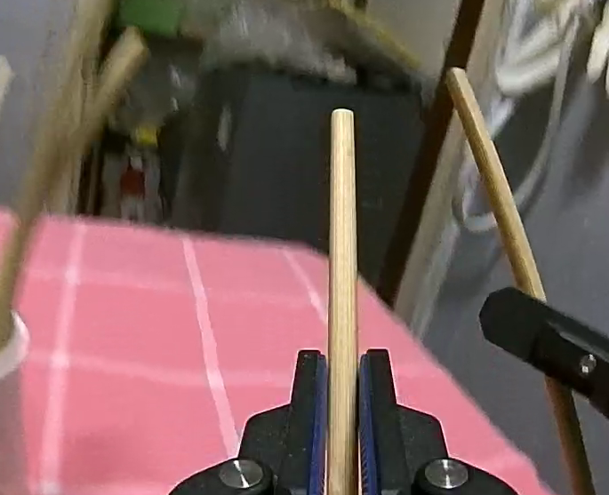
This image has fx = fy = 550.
* **point [380, 87] camera depth:** 137.5 cm.
* **point [280, 92] z-depth:** 121.0 cm.
* **point [20, 305] depth value:** 35.8 cm.
* **nearer the camera, point [159, 277] or point [237, 61]:** Point [159, 277].
* **distance between point [55, 11] and point [380, 87]:** 89.3 cm.
* **3D distance between point [280, 92] and point [20, 305]:** 95.0 cm.
* **point [407, 287] distance from viewpoint:** 112.9 cm.
